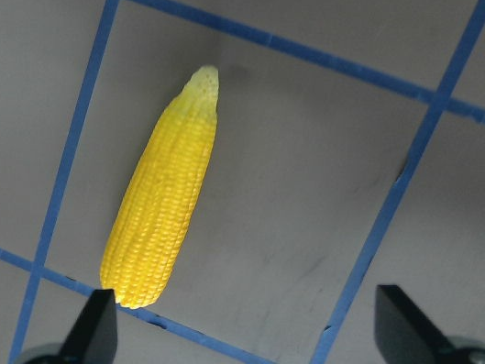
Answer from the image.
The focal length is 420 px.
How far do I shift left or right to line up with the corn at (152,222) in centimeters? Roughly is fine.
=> left 5
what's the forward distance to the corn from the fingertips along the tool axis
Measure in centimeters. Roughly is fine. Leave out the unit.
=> 13
